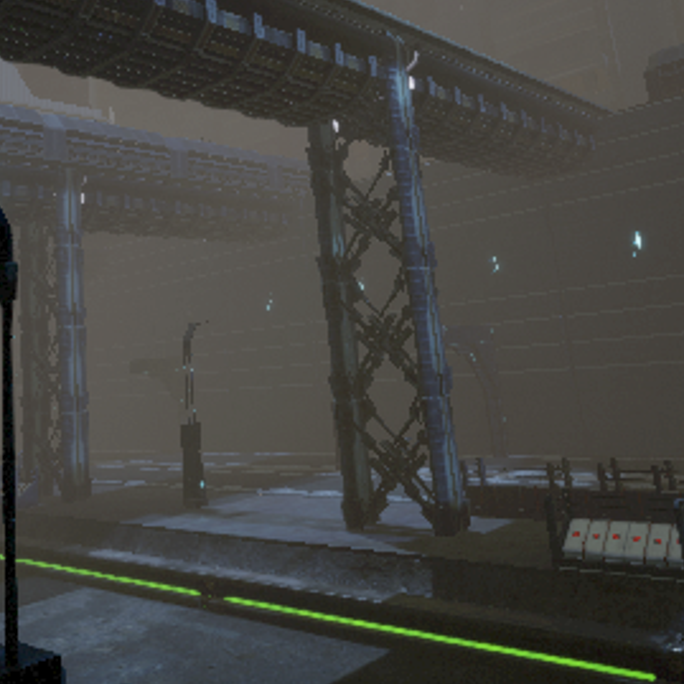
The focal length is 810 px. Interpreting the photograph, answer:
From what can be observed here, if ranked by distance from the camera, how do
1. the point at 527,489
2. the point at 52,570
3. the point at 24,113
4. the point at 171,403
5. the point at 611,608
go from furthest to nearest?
the point at 171,403 → the point at 24,113 → the point at 52,570 → the point at 527,489 → the point at 611,608

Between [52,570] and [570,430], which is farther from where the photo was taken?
[570,430]

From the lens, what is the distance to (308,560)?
19977 mm

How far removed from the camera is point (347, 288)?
21.8m

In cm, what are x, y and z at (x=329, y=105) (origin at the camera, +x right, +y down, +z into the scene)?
(-33, -590, 1947)

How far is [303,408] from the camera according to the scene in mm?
39660

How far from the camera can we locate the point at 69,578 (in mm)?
22724

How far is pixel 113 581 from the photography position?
21653 millimetres

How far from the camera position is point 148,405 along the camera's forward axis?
152 feet

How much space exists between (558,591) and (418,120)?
11.9 metres

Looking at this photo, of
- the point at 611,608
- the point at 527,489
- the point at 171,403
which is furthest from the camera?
the point at 171,403

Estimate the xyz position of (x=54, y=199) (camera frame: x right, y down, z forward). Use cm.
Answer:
(-1151, -571, 3103)

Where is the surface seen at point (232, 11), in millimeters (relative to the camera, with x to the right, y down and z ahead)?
(-2253, -6829, 15691)

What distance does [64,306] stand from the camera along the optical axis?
2898 cm

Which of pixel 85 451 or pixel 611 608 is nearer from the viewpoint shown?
pixel 611 608

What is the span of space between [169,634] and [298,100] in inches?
466

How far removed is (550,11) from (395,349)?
1330 inches

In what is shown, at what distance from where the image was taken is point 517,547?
1840cm

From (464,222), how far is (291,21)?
18056 millimetres

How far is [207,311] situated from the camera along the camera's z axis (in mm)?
43559

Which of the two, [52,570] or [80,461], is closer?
[52,570]

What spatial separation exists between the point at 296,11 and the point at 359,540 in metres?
12.1

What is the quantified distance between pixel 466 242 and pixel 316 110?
15130 mm
